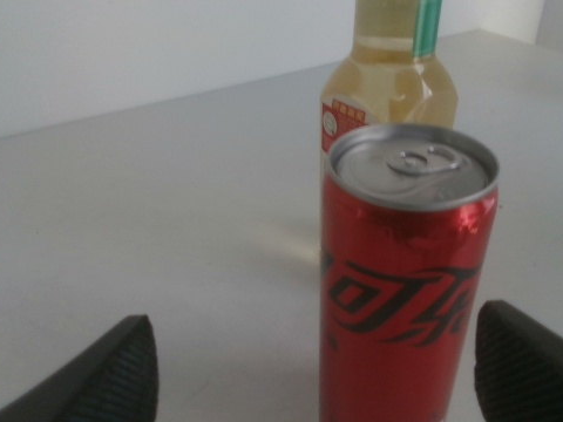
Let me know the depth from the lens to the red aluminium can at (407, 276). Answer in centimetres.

about 16.5 cm

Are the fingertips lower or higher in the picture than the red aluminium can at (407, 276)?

lower

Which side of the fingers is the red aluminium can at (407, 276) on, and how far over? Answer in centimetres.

right 2.9 cm

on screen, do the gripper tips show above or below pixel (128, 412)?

above

